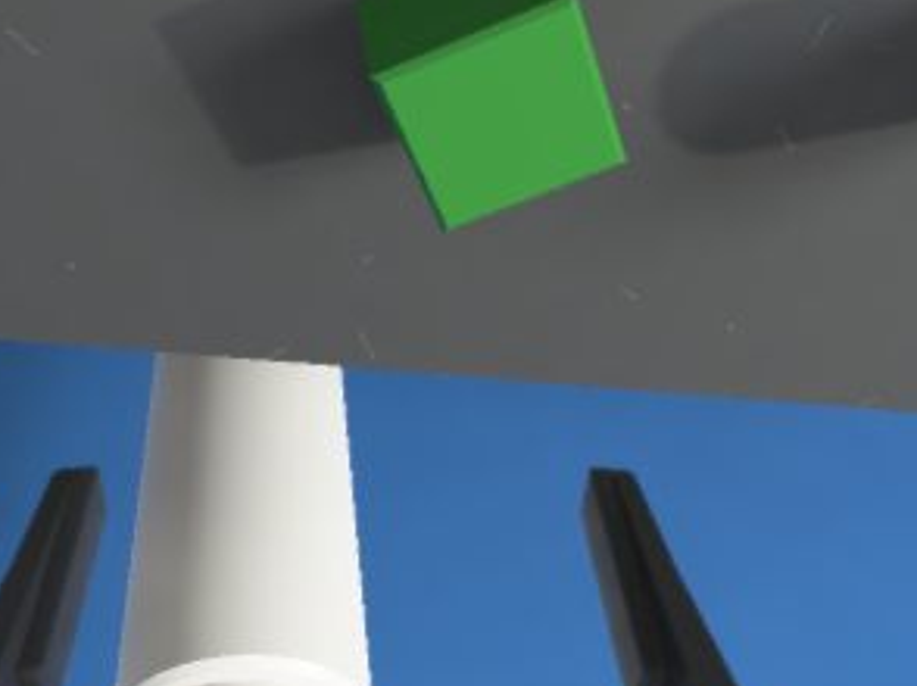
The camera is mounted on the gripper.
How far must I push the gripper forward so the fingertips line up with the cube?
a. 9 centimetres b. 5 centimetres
a
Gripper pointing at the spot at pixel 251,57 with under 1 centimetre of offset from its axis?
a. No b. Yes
a
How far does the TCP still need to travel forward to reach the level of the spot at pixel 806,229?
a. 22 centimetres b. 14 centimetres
b
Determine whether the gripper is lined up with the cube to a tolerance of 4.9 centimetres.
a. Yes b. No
a
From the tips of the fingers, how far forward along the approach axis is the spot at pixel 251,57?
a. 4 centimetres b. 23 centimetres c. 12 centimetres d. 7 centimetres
c
